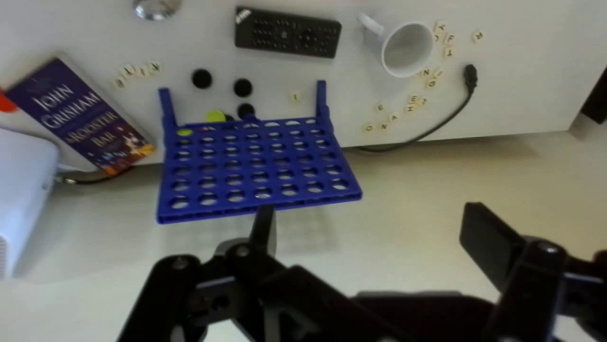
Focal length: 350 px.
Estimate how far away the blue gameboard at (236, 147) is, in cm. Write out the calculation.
True span ≈ 24.3 cm
Edge pixels: (164, 156), (334, 135)
Apparent span = sqrt((334 - 164)^2 + (156 - 135)^2) = 171 px
Depth = focal length * true span / apparent span = 350 * 24.3 / 171 = 49.7 cm
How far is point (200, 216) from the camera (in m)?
0.42
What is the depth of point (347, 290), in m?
0.53
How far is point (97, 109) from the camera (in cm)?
53.8
